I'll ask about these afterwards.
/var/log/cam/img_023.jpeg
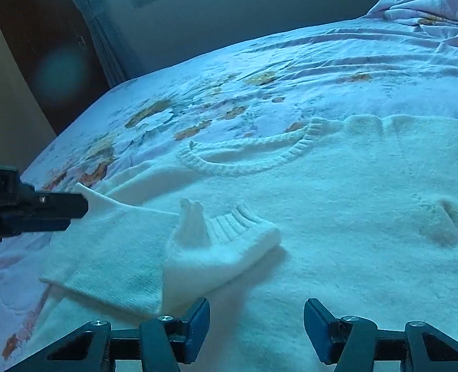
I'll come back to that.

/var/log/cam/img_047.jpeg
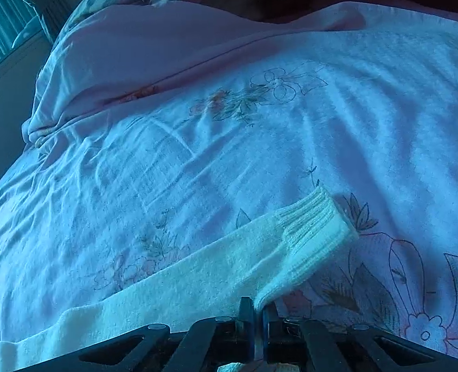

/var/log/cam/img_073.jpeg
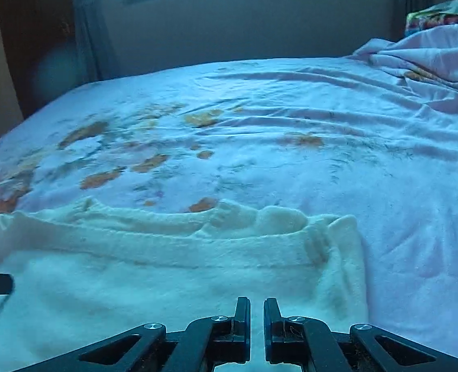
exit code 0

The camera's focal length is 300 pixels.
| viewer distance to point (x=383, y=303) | 164 mm |
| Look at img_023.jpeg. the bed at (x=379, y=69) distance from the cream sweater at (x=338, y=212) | 335 mm |
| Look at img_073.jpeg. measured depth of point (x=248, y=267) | 211 mm |
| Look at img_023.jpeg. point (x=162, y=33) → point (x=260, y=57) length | 1316 mm |
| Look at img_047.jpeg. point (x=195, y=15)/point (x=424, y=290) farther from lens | Point (x=195, y=15) |
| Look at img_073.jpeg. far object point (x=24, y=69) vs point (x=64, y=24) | Point (x=24, y=69) |
